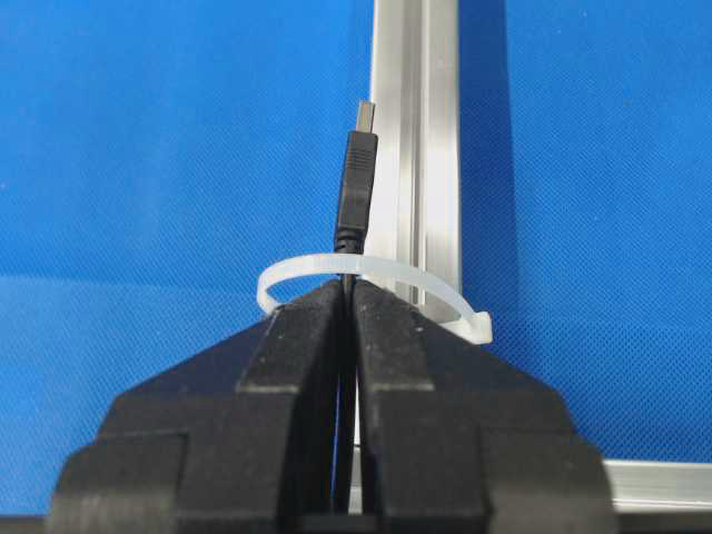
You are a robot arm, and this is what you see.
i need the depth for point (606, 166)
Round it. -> 26cm
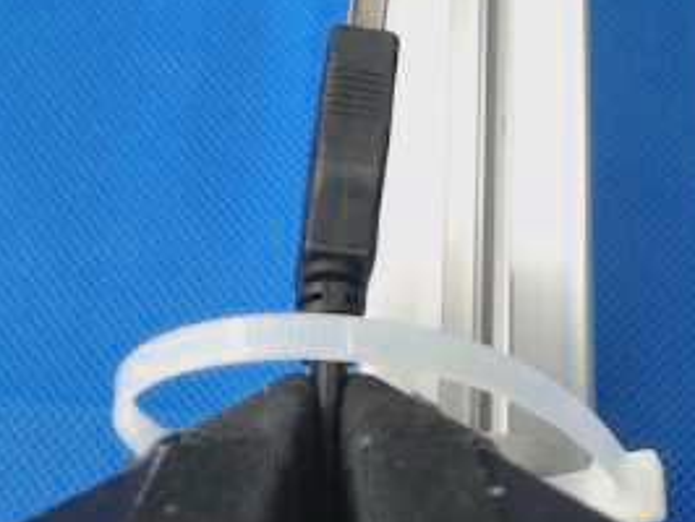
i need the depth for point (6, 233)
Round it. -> 26cm
